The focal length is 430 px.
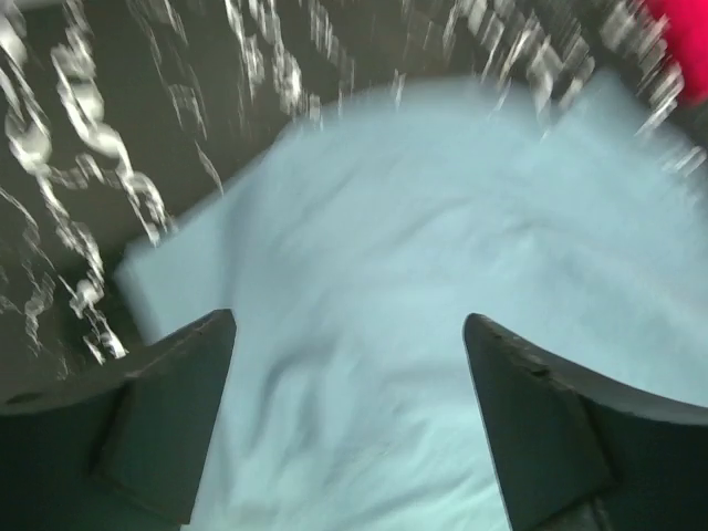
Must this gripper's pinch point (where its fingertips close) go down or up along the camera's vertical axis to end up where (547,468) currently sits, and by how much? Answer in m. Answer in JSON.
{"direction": "down", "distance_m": 0.022}

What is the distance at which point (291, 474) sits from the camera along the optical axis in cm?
30.7

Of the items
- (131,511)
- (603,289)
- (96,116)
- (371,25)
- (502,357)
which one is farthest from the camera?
(603,289)

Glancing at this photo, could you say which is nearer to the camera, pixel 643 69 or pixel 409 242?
pixel 409 242

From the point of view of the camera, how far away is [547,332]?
35.5 cm

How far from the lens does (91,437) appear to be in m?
0.070

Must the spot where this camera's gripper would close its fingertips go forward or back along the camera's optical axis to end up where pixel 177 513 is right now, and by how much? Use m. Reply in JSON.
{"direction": "back", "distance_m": 0.044}

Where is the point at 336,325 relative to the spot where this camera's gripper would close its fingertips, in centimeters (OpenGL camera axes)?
(-1.2, -2.2, -16.7)

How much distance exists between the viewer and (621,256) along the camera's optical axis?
37.2 centimetres

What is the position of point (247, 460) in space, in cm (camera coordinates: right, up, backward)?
(-7.6, -13.4, -30.0)

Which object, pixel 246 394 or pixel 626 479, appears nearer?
pixel 626 479

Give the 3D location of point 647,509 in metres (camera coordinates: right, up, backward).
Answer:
(0.043, -0.035, -0.062)

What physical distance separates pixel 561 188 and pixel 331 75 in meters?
0.209

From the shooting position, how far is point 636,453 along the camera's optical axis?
0.061 meters

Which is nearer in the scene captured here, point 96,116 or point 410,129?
point 96,116

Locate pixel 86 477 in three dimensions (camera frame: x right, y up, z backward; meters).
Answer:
(-0.044, -0.034, -0.069)

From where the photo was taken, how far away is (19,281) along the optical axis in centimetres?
27.1

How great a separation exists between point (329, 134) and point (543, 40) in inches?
8.10

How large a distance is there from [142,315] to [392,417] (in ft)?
0.630

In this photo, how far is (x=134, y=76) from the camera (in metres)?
0.288

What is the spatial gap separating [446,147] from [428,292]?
0.114 metres

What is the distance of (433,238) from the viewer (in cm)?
33.3

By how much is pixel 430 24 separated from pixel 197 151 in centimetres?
20.6

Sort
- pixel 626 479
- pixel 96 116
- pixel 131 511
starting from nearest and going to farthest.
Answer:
pixel 626 479
pixel 131 511
pixel 96 116

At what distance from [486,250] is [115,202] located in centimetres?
27.1

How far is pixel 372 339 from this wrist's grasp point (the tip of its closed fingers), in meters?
0.176

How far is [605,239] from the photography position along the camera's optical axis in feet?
1.209
